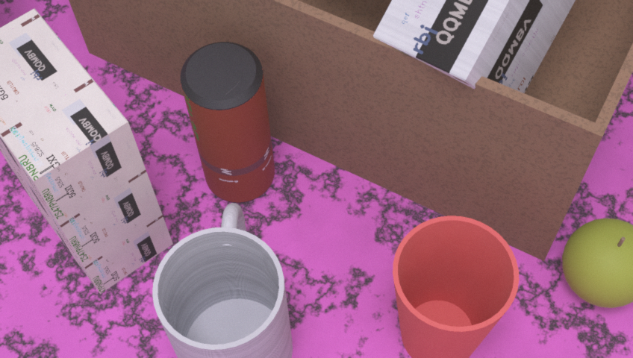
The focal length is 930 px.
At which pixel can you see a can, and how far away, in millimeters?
(230,120), 595 millimeters

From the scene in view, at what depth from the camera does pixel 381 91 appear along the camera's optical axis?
0.59m

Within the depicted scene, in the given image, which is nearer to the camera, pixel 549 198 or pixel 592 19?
pixel 549 198

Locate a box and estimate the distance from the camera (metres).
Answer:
(75, 155), 0.527 metres

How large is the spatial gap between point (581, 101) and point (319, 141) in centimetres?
21.3

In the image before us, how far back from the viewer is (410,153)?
640 mm

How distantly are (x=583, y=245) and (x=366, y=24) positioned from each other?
267 millimetres

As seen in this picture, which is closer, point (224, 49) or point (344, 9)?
point (224, 49)

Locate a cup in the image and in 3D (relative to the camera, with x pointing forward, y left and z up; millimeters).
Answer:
(451,286), at (632, -92, -73)

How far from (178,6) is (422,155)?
0.643ft

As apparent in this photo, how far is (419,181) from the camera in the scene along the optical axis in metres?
0.67

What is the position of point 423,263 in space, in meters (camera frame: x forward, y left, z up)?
(0.603, -0.069, -0.055)

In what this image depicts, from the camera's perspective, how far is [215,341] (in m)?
0.64

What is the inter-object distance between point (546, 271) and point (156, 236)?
0.28 m

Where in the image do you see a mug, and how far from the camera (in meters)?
[223, 294], 0.646 meters

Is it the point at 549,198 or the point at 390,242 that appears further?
the point at 390,242

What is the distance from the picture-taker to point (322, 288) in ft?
2.17

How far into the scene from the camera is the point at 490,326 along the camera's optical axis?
21.31 inches

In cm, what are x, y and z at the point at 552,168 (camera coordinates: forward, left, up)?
(57.0, -14.5, 0.6)

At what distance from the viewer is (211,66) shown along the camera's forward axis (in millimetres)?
594

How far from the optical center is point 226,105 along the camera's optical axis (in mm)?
582
